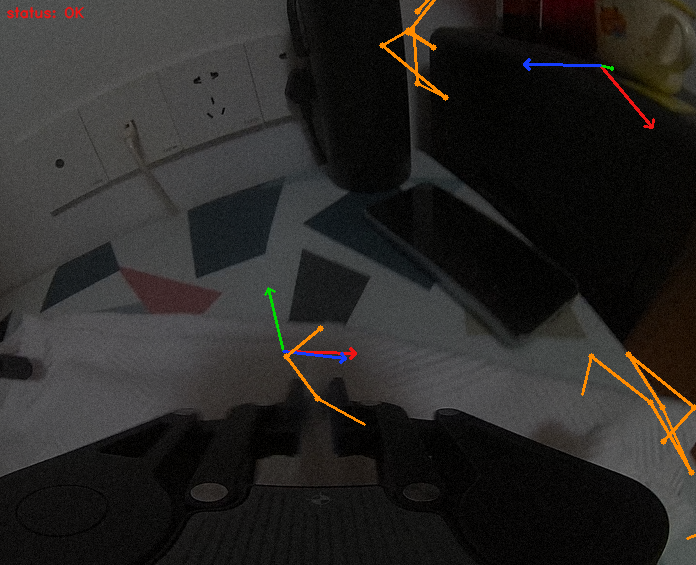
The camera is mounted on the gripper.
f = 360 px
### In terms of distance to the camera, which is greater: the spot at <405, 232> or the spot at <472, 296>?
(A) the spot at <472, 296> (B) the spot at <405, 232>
B

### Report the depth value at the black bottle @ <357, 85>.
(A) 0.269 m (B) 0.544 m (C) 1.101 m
A

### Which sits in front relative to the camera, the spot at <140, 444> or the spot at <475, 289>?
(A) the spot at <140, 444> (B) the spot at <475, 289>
A

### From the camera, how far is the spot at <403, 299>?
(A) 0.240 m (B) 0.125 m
A

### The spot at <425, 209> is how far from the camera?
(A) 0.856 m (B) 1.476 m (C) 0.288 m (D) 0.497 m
C

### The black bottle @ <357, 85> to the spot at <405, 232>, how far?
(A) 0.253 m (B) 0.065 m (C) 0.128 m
C

